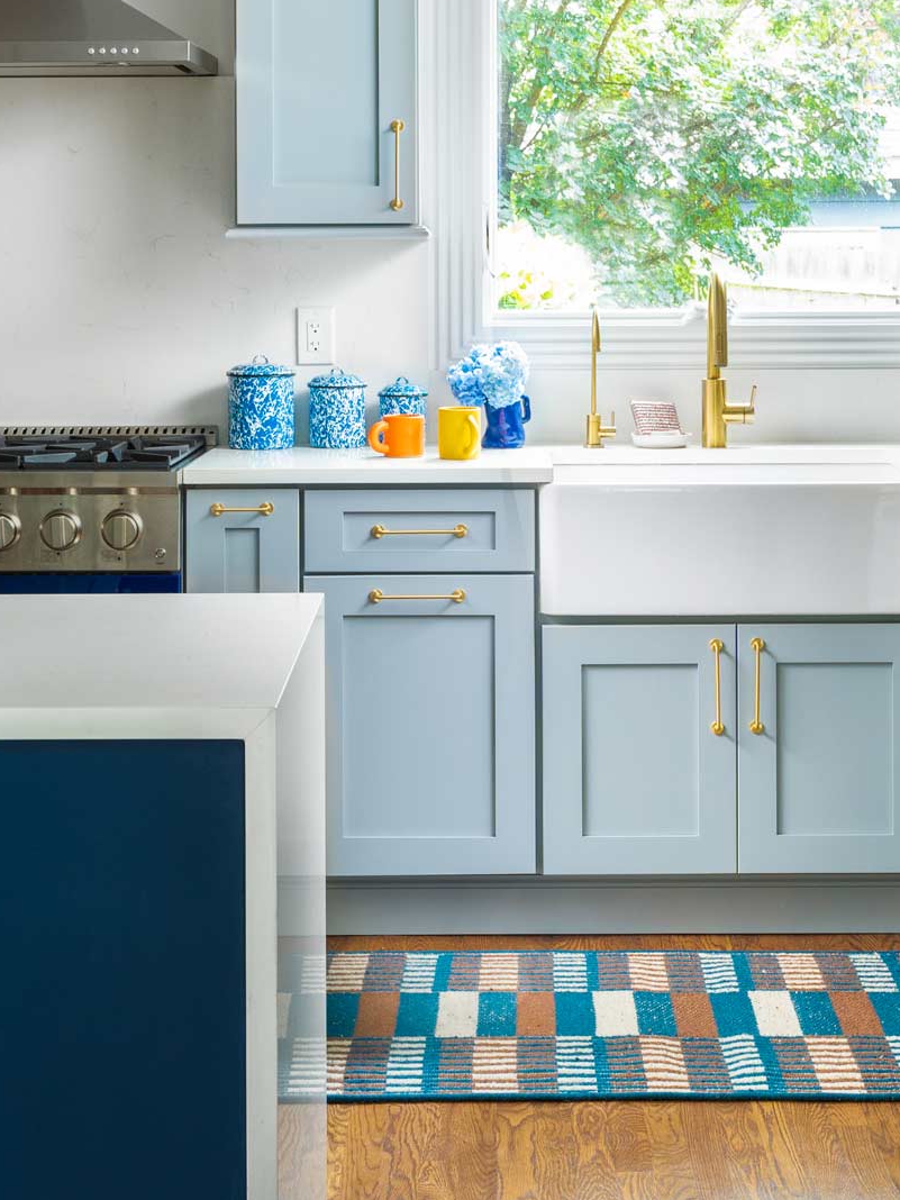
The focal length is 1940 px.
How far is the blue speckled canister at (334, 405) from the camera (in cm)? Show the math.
Edges: (337, 369), (337, 450)
Physical size ≈ 17.4 cm
Size in pixels = 450 − 369 = 81 px
Distance = focal length × physical size / size in pixels = 1940 × 17.4 / 81 = 416.7 cm
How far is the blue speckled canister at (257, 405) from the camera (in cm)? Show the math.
Edges: (262, 360), (262, 451)
Physical size ≈ 19.5 cm
Size in pixels = 451 − 360 = 91 px
Distance = focal length × physical size / size in pixels = 1940 × 19.5 / 91 = 415.7 cm
